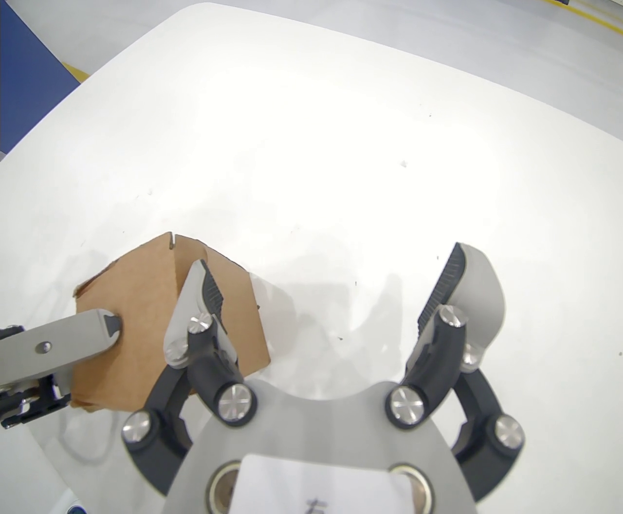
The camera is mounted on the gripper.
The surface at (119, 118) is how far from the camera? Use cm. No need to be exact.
Depth: 31 centimeters.
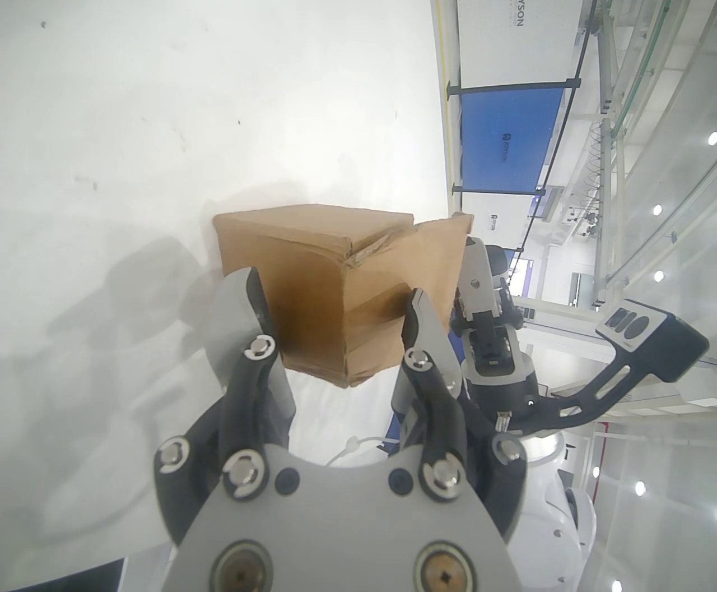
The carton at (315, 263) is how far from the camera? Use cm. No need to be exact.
Depth: 10 centimeters.
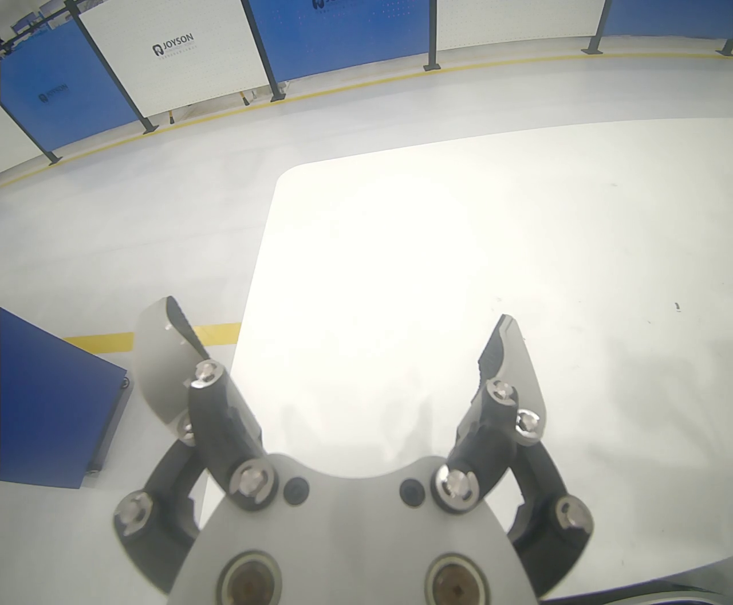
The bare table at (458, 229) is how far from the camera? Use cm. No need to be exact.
Depth: 37 centimeters.
